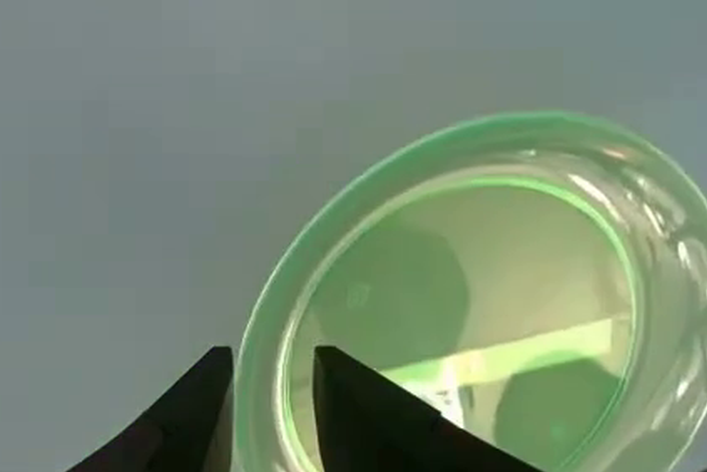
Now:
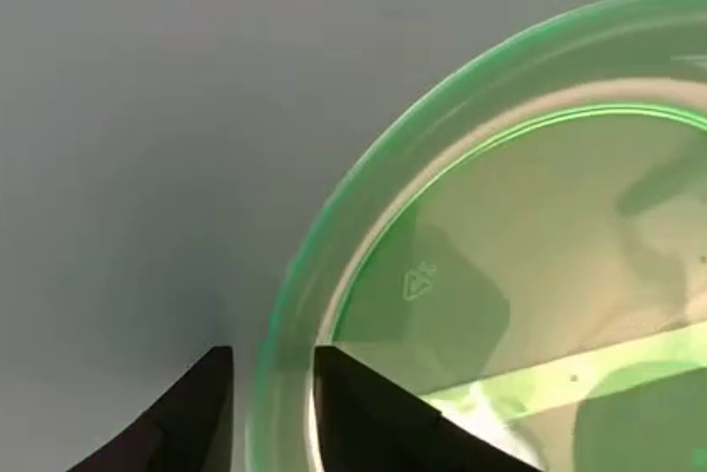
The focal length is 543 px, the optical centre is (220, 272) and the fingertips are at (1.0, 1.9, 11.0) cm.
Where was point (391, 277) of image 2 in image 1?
[337, 294]
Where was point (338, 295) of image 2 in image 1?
[298, 307]
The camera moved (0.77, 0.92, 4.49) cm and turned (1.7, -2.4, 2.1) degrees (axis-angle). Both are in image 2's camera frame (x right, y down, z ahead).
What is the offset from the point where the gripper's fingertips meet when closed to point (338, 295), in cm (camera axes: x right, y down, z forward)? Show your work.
In image 1: (298, 307)
Lens distortion: small
Without the rotation = (298, 307) rotated by (-1.7, 2.4, -2.1) degrees = (323, 320)
Parallax in y = 320 - 295 = 25 px
Pixels from centre = 320 - 272 = 48 px
Depth = (focal length * move down - pixels from centre * move ahead) / parallax = (543 * 0.92 - 48 * 4.49) / 25 = (499.56 - 215.52) / 25 = 284.04 / 25 = 11.4 cm
Right of the camera = (x - centre x) * depth / focal length = (338 - 220) * 11.4 / 543 = 2.5 cm
Down from the camera = (y - centre y) * depth / focal length = (295 - 272) * 11.4 / 543 = 0.5 cm
Offset = (right, down, depth) - fingertips = (2.5, 0.5, 11.4) - (1.0, 1.9, 11.0) = (1.5, -1.4, 0.4) cm
Would closing now pinch that exact spot? maybe
